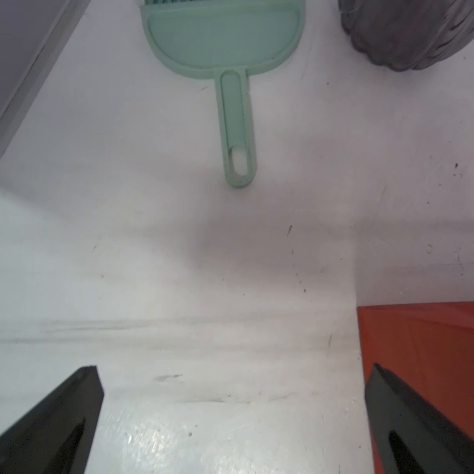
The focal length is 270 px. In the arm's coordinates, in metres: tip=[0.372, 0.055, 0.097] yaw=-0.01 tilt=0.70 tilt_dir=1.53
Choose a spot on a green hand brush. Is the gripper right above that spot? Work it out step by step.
Green hand brush: at (223, 40)
Going straight down, the gripper lands at: (241, 346)
Gap right in the image ≈ -0.013 m
Gap up in the image ≈ 0.203 m
Image right, in the arm's axes = (cos(yaw), sin(yaw)) = (cos(-0.01), sin(-0.01)) = (1.000, -0.010)
Image up, in the arm's axes = (-sin(yaw), cos(yaw)) = (0.010, 1.000)
Move = gap right × image right + gap up × image up = -0.013 × (1.000, -0.010) + 0.203 × (0.010, 1.000) = (-0.011, 0.203) m
Target = tip + move = (0.372, 0.055) + (-0.011, 0.203) = (0.361, 0.258) m
Distance to move = √((-0.011)² + 0.203²) = 0.203 m
Lined up (within 0.02 m)? 0.203 ≥ 0.02, so no
